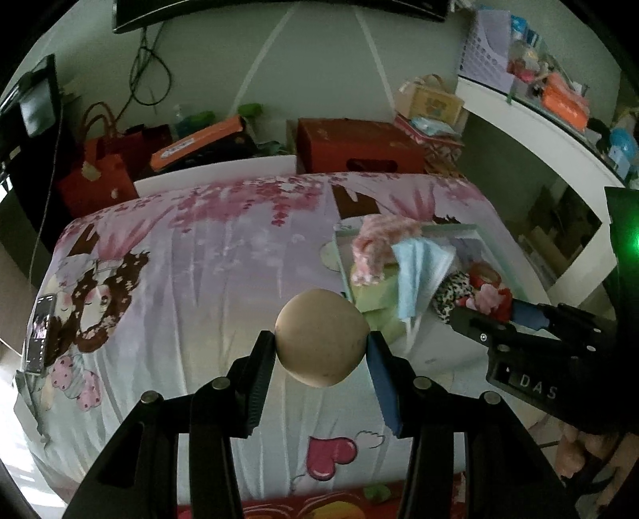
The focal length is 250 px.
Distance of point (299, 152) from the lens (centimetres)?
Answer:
64.5 cm.
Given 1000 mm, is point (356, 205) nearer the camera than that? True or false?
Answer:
True.
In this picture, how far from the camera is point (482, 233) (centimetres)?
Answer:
38.5 cm.
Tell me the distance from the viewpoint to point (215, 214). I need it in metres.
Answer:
0.416 m.
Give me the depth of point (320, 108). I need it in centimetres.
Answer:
67.2 cm.
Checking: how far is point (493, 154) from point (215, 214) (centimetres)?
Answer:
127.0 cm.
